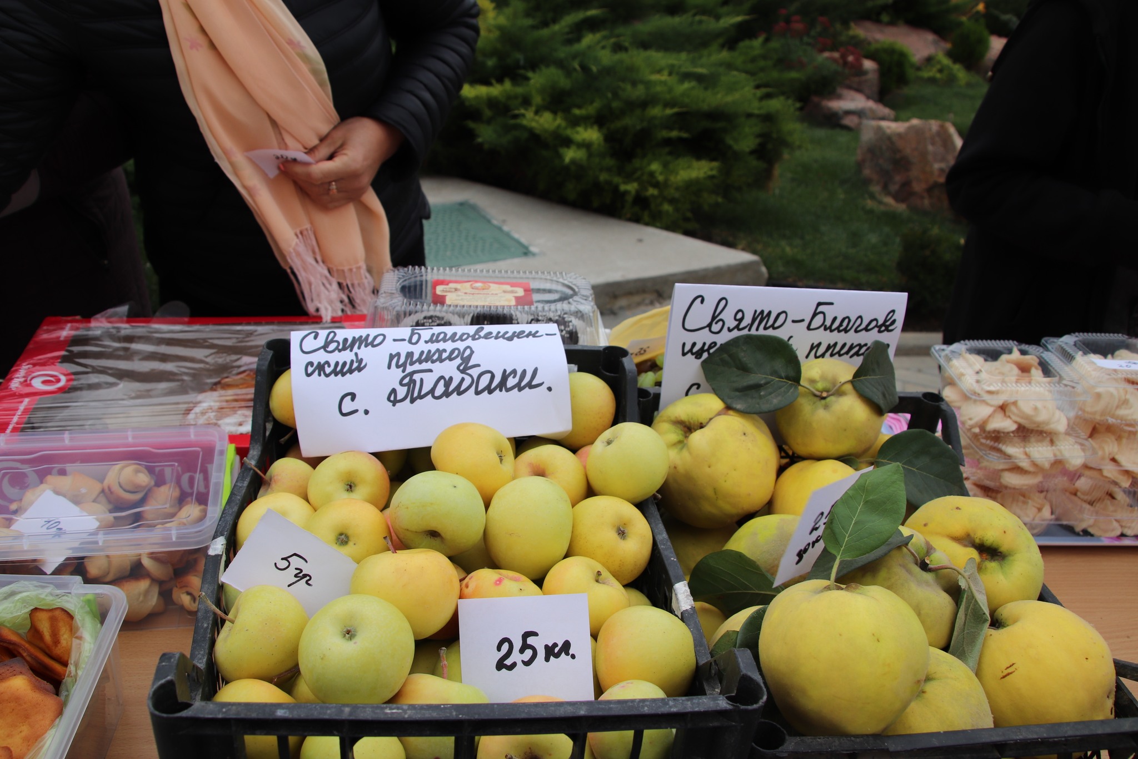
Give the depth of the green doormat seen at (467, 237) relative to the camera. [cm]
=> The green doormat seen at (467, 237) is at a depth of 241.5 centimeters.
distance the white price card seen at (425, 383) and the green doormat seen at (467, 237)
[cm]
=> The Euclidean distance from the white price card seen at (425, 383) to the green doormat seen at (467, 237) measures 178.2 centimeters.
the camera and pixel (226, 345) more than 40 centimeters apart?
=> Yes
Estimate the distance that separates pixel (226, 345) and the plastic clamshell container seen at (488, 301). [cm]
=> A straight line from pixel (226, 345) to the plastic clamshell container seen at (488, 301) would be 28.0 centimeters long.
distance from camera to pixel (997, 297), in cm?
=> The z-distance from the camera to pixel (997, 297) is 113.3 centimeters.
